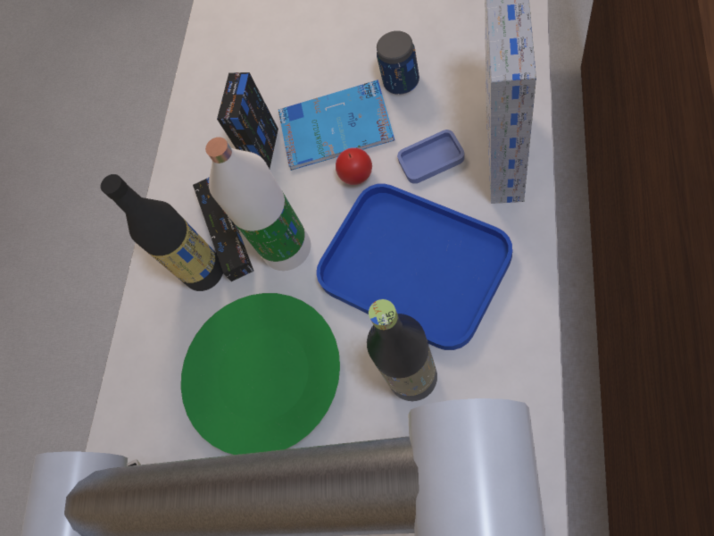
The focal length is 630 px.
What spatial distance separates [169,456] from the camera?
99.1 cm

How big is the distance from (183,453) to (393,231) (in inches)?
19.26

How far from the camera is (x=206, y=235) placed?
1139 millimetres

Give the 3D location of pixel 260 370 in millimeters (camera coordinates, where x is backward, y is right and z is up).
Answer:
(-1014, -155, -164)

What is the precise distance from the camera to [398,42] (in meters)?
1.101

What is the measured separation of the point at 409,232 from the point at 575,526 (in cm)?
94.4

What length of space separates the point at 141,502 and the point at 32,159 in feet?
7.128

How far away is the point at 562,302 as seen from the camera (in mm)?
1756

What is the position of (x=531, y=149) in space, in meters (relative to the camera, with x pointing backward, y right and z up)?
(-1.081, 0.298, 0.202)

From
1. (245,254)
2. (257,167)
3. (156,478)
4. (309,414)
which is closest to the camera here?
(156,478)

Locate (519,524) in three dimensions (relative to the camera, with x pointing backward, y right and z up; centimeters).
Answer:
(-38.4, 9.9, -15.6)

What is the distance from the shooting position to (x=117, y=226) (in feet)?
7.054

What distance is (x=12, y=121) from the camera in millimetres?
2443

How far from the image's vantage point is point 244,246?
1.107m

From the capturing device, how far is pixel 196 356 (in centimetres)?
103.0

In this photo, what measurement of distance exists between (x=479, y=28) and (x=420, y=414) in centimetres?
97.4

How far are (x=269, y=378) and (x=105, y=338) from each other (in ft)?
3.873

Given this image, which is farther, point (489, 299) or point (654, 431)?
point (654, 431)

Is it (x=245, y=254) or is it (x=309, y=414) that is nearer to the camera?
(x=309, y=414)

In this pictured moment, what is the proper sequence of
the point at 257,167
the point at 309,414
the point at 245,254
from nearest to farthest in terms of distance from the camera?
1. the point at 257,167
2. the point at 309,414
3. the point at 245,254

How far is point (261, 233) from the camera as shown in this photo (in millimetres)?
951

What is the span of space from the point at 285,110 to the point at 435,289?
0.464m

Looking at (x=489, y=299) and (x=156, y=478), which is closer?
(x=156, y=478)
